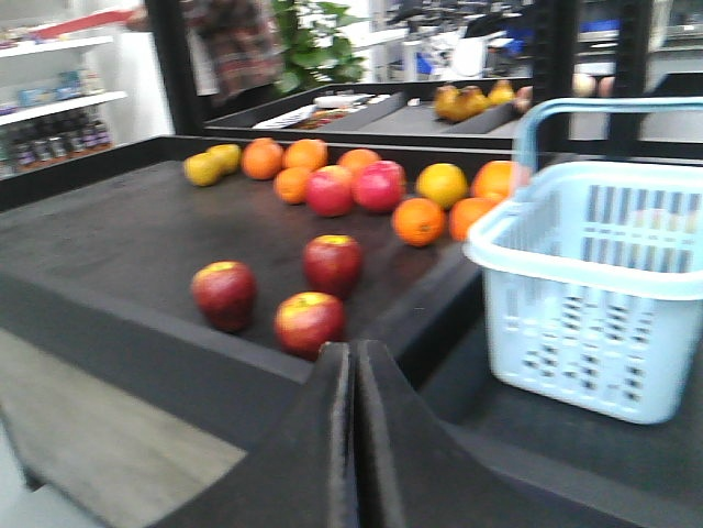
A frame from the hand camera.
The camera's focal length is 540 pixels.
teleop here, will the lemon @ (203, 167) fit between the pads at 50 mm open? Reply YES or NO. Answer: NO
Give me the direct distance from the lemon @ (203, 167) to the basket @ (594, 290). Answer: 1044 mm
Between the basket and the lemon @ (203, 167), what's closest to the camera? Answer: the basket
